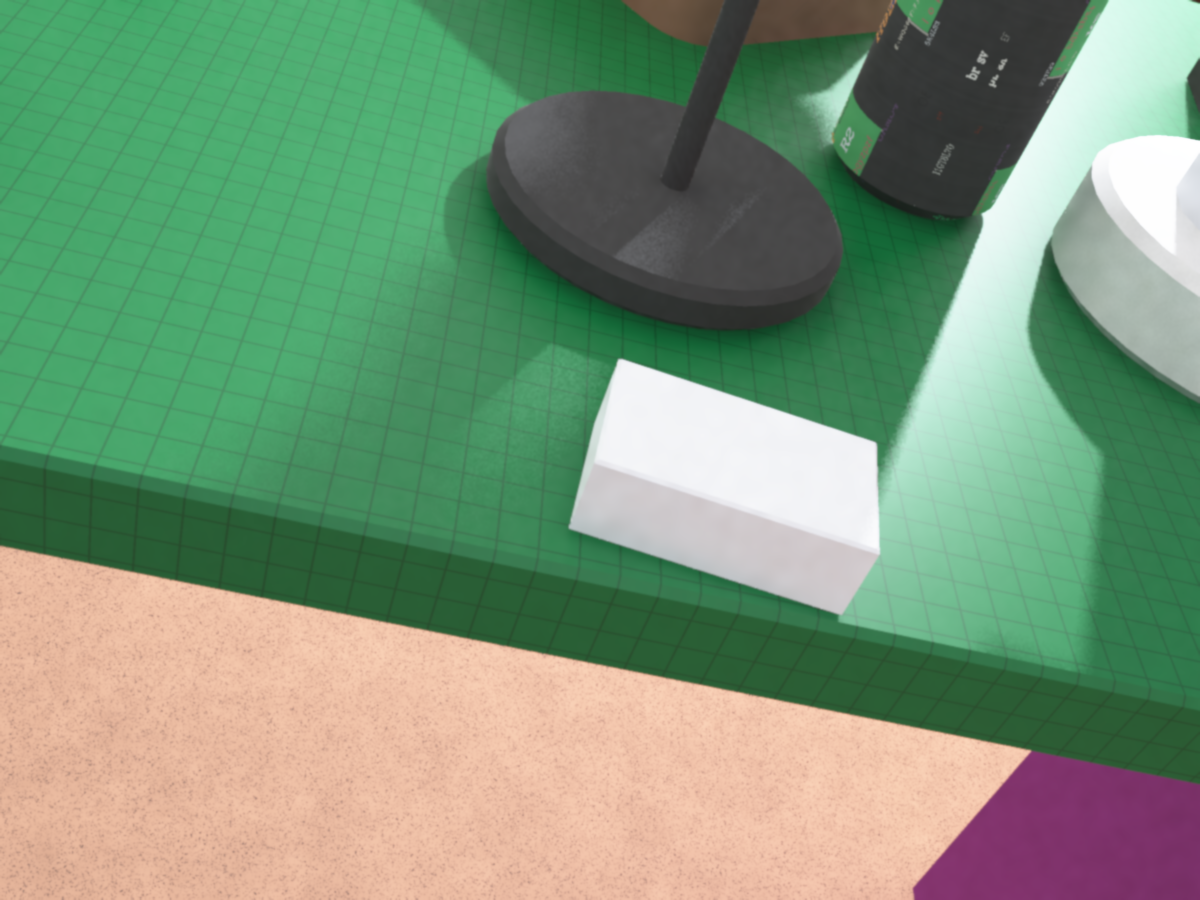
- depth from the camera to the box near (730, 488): 27.7 cm
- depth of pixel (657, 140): 40.1 cm
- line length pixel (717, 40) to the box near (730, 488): 14.1 cm
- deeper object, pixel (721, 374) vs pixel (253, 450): pixel (721, 374)
